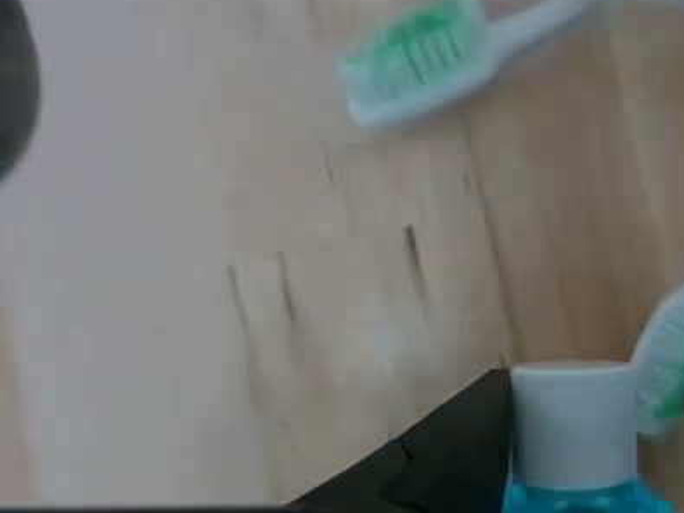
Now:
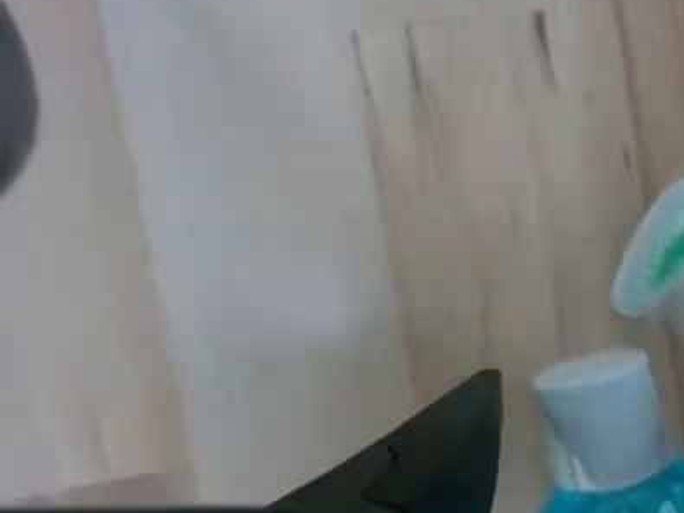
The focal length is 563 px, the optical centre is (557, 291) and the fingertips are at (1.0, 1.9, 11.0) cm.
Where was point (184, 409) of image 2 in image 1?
out of view
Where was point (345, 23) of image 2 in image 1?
[222, 258]
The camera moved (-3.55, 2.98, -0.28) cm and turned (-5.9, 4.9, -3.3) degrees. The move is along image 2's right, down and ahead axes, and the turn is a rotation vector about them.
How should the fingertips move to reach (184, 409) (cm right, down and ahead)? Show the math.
Match in image 1: out of view, so can't triangulate
Estimated depth ≈ 10.8 cm
Right of the camera = (x - centre x) * depth / focal length = (184 - 557) * 10.8 / 563 = -7.2 cm
Down from the camera = (y - centre y) * depth / focal length = (409 - 291) * 10.8 / 563 = 2.3 cm
Offset = (right, down, depth) - fingertips = (-7.2, 2.3, 10.8) - (1.0, 1.9, 11.0) = (-8.2, 0.4, -0.2) cm
Between the fingers? no
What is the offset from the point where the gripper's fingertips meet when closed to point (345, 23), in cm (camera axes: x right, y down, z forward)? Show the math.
Match in image 1: (222, 258)
Lens distortion: small
Corrected for the turn = (222, 258) rotated by (5.9, -4.9, 3.3) degrees = (152, 173)
Shift in x = 152 - 345 = -193 px
Pixels from centre = 152 - 557 = -405 px
Depth = (focal length * move right - pixels from centre * move ahead) / shift = (563 * (-3.55) - (-405) * (-0.28)) / (-193) = (-1998.65 - 113.4) / (-193) = -2112.05 / (-193) = 10.9 cm
Right of the camera = (x - centre x) * depth / focal length = (345 - 557) * 10.9 / 563 = -4.1 cm
Down from the camera = (y - centre y) * depth / focal length = (23 - 291) * 10.9 / 563 = -5.2 cm
Offset = (right, down, depth) - fingertips = (-4.1, -5.2, 10.9) - (1.0, 1.9, 11.0) = (-5.1, -7.1, -0.1) cm
Between the fingers? no
